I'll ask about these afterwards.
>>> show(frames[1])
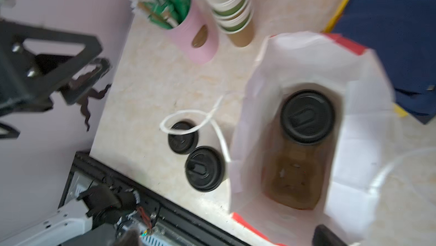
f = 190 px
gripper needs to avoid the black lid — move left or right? left
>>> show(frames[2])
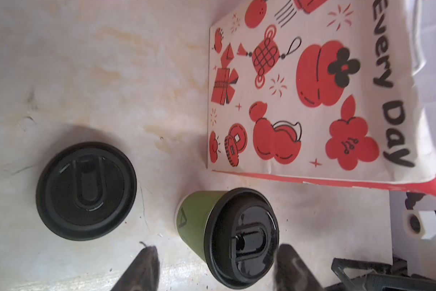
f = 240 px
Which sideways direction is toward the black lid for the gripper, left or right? left
